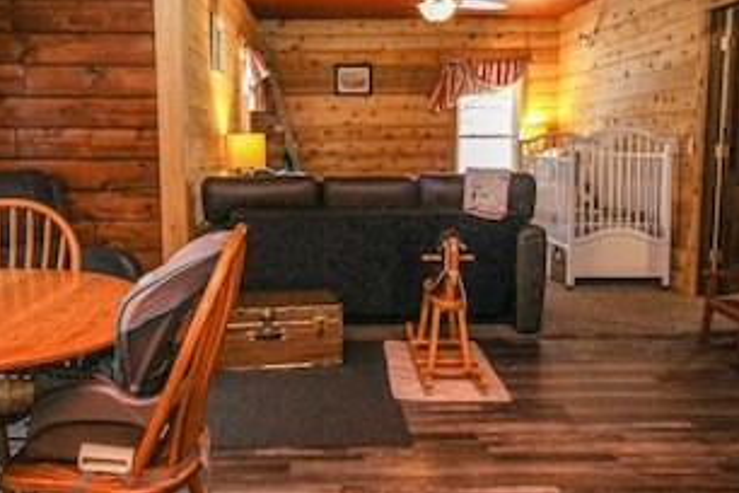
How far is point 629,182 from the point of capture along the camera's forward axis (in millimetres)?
5913

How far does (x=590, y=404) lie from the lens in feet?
10.8

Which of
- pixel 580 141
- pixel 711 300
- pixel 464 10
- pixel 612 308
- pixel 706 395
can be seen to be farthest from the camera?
pixel 464 10

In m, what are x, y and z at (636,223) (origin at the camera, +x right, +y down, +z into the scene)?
(1.97, -0.17, 5.86)

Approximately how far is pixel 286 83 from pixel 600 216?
4.31 metres

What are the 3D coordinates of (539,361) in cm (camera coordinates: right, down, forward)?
(84, 57, 390)

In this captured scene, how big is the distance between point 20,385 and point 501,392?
203cm

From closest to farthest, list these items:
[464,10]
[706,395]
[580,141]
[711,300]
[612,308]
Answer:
[706,395] → [711,300] → [612,308] → [580,141] → [464,10]

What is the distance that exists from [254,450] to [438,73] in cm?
688

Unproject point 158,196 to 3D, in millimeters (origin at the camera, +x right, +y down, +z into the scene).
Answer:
(-1181, -277, 4226)

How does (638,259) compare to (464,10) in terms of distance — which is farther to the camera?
(464,10)

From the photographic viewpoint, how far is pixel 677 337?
439cm

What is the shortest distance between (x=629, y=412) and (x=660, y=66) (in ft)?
12.6

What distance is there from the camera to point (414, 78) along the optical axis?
8987 mm

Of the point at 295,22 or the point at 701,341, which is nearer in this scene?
the point at 701,341

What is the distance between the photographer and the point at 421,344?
12.5ft

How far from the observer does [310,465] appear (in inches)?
105

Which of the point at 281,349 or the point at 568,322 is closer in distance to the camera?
the point at 281,349

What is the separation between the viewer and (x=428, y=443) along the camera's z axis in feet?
9.41

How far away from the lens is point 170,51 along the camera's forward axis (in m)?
4.11

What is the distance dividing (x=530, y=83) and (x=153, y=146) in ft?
19.2

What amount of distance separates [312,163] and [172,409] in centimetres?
750

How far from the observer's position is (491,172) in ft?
14.1
